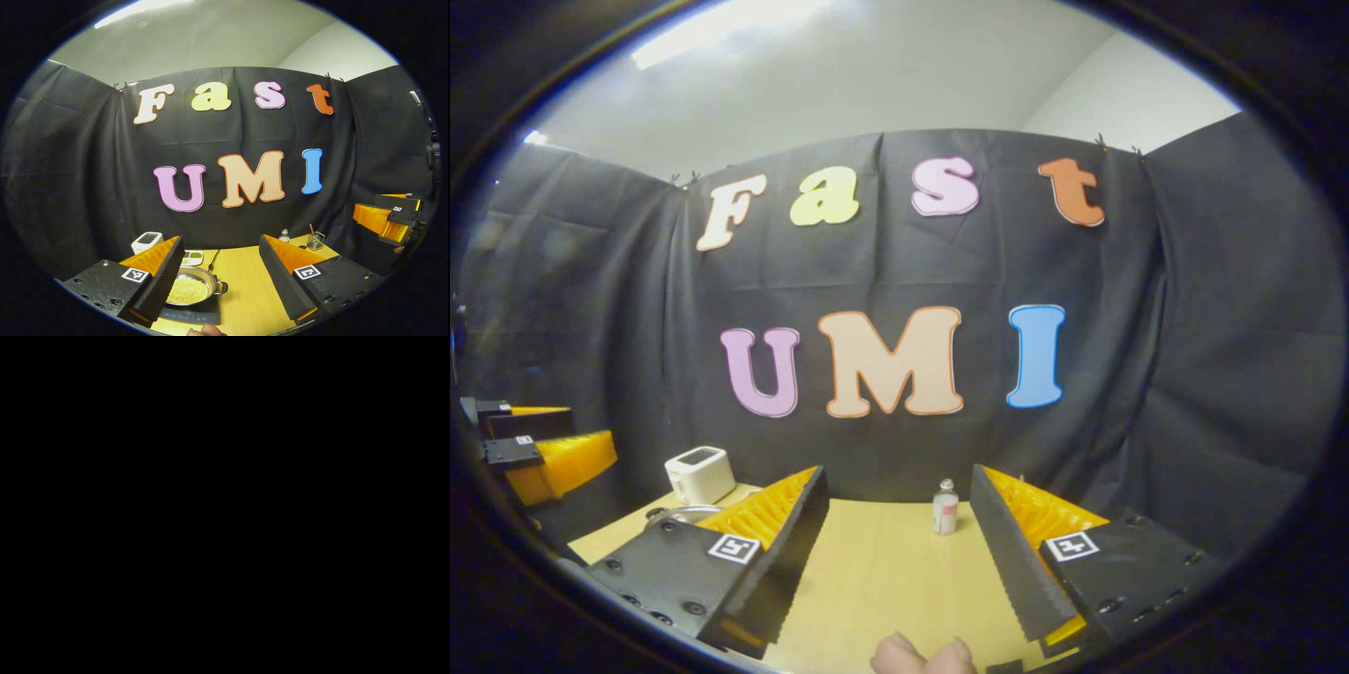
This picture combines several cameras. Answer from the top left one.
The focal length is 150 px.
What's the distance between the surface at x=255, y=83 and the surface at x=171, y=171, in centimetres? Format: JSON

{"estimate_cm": 77.8}

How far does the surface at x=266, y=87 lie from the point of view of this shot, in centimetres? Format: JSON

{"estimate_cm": 76.2}

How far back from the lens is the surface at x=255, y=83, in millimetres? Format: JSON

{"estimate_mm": 767}

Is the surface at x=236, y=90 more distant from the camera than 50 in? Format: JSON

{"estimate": false}

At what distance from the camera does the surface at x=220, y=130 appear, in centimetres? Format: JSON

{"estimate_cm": 77.4}

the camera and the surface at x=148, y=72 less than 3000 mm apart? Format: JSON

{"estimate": true}

